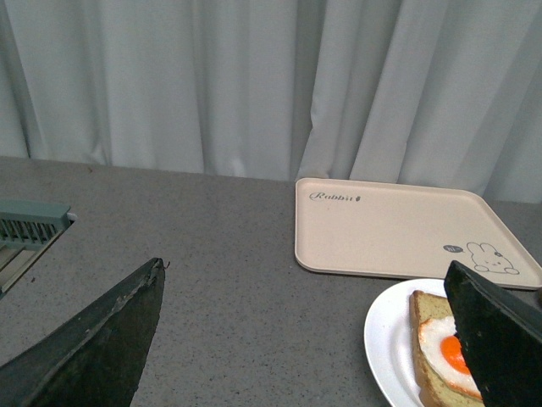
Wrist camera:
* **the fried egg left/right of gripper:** Right.
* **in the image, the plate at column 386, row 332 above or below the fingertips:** Below.
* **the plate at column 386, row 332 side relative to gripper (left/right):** Right.
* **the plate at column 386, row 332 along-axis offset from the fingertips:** 18.4cm.
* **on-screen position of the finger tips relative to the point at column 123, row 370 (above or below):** Above.
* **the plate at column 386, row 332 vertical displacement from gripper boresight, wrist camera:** Down by 24.5cm.
